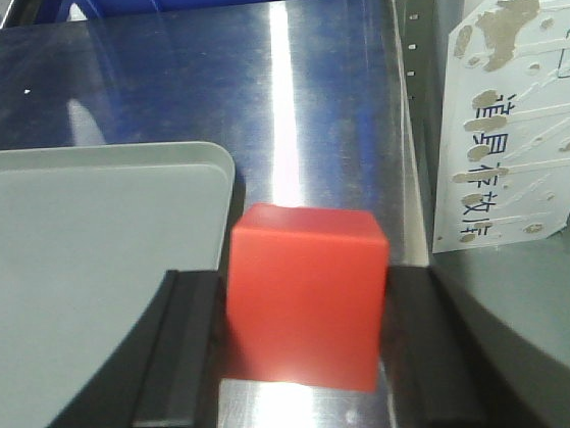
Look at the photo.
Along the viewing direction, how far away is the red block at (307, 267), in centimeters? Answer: About 10.2 centimeters
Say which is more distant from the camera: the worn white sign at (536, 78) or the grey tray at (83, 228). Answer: The worn white sign
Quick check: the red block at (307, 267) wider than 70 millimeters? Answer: No
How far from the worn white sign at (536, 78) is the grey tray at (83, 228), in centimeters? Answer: About 72.6 centimeters
